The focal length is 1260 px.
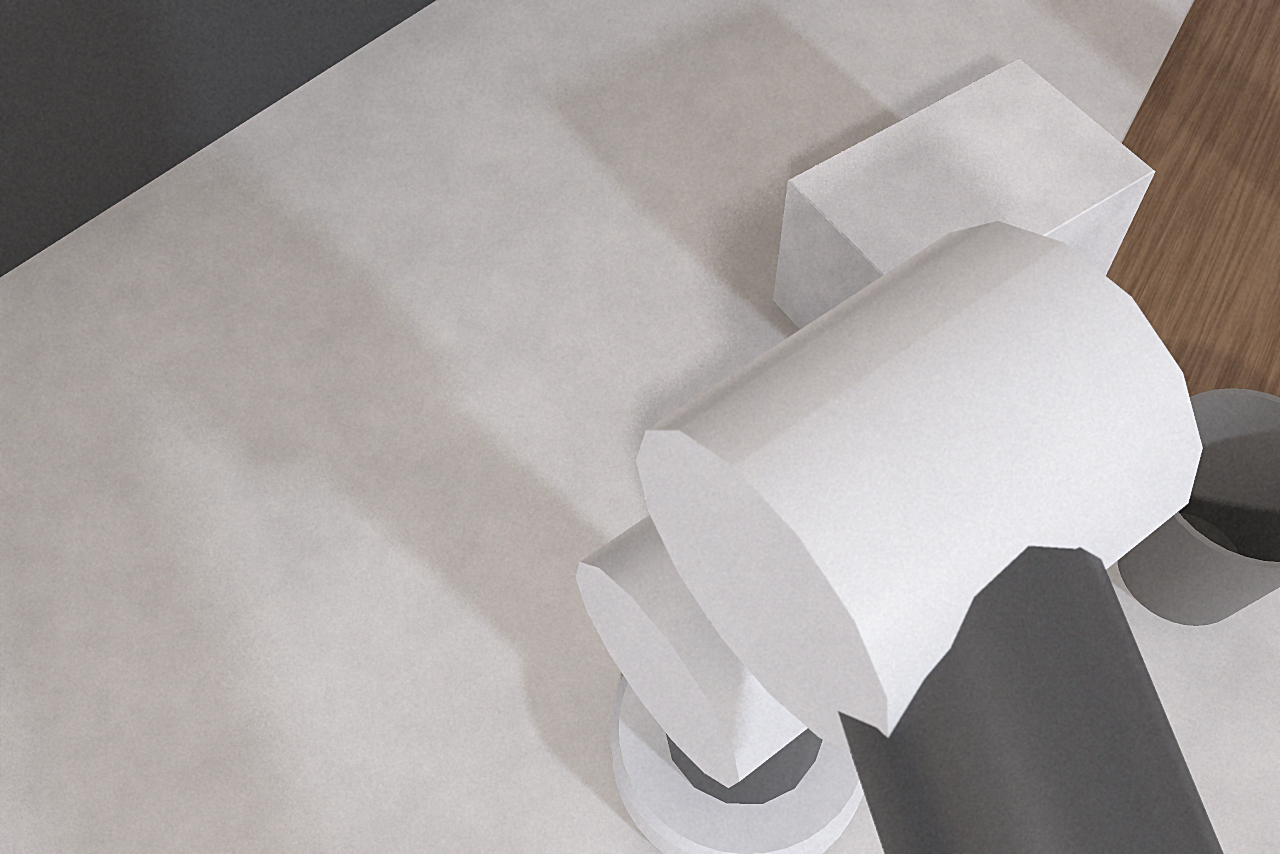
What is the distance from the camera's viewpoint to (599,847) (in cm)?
55.4

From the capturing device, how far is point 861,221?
61.1cm

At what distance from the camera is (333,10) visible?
790mm

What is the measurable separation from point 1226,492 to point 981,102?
231mm

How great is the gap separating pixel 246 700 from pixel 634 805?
19.5 cm

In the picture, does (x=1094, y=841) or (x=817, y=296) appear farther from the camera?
(x=817, y=296)

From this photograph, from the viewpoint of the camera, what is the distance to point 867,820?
55.9 centimetres

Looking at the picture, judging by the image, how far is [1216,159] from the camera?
0.763 metres

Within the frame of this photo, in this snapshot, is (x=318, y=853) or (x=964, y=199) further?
(x=964, y=199)

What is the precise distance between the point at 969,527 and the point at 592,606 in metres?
0.204

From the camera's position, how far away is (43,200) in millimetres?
718

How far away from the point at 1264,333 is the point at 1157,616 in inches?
7.56

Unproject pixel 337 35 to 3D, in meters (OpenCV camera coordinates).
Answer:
(-0.193, -0.250, 0.805)

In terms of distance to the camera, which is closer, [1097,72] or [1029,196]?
[1029,196]

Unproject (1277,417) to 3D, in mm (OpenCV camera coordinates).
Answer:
(288, -4, 568)

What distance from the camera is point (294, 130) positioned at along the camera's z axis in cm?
78.8

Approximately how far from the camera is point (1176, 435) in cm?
27.6
